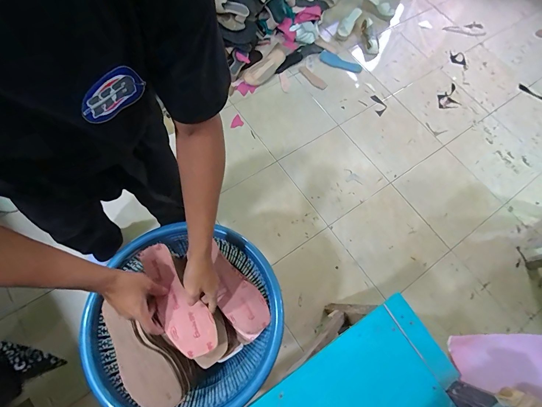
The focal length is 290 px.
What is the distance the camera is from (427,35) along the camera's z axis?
220.2cm

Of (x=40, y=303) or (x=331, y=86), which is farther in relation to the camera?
(x=331, y=86)

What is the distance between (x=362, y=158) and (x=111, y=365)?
4.132ft

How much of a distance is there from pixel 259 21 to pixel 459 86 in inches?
45.57

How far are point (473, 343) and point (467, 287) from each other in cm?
77.5

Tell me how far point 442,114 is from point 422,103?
118 mm

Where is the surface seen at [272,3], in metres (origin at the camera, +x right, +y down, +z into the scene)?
(0.007, -1.066, 1.545)

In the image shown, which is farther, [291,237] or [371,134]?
[371,134]

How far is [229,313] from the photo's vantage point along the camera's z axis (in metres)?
0.608

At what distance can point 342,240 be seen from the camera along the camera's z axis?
125.2cm

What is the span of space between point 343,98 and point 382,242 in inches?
31.05

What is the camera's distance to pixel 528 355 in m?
0.455

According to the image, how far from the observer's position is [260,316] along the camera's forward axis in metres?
0.613

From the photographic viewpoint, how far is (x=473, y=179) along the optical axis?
140.1cm

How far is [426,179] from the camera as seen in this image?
1389 millimetres

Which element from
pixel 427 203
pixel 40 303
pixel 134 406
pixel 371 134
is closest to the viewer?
pixel 134 406

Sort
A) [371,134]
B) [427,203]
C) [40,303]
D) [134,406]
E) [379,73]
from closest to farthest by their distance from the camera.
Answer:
[134,406] < [40,303] < [427,203] < [371,134] < [379,73]

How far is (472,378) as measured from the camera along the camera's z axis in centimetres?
55.5

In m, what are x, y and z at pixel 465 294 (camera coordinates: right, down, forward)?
(0.793, 0.372, 1.185)

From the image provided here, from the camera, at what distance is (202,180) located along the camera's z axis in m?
0.435

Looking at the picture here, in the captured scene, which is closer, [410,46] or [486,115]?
[486,115]

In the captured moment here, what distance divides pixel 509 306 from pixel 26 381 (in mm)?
1791

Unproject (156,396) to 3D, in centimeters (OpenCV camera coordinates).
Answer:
(-21.0, 35.3, 53.0)
